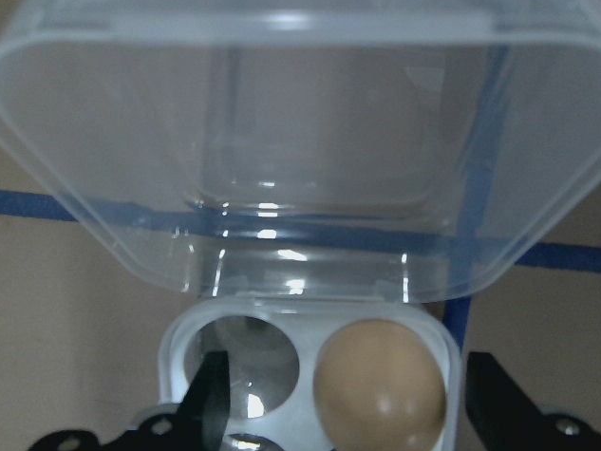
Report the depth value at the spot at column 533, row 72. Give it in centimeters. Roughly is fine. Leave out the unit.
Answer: 16
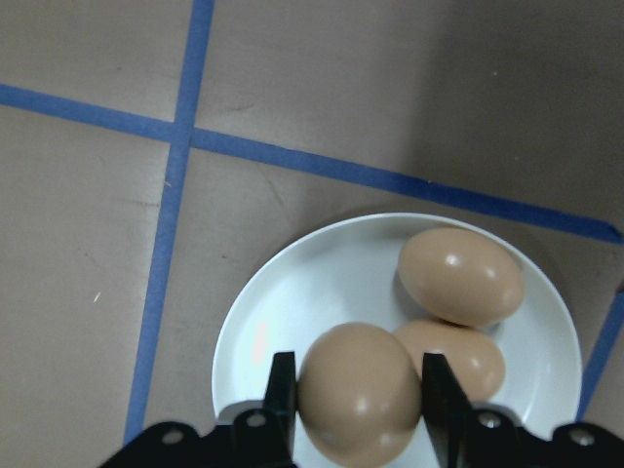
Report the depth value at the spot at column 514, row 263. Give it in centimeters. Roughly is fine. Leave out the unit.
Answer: 20
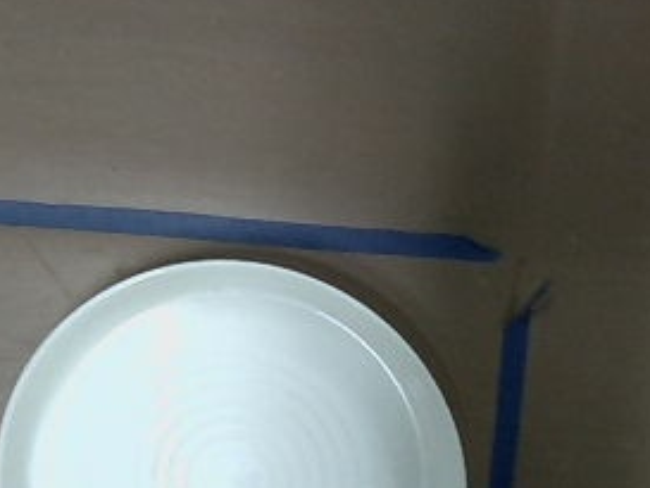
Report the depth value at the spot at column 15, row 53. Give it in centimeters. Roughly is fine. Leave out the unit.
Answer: 43
